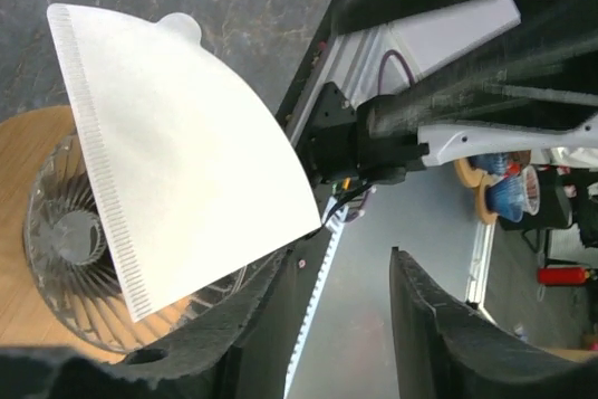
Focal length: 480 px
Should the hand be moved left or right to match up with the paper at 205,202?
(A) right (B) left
B
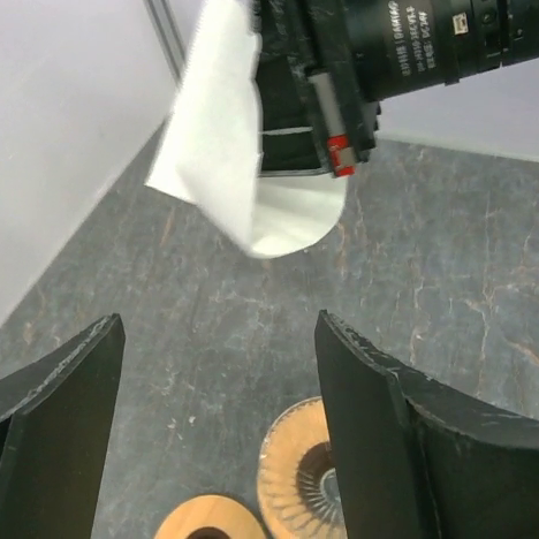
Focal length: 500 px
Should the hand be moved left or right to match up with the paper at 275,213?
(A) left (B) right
B
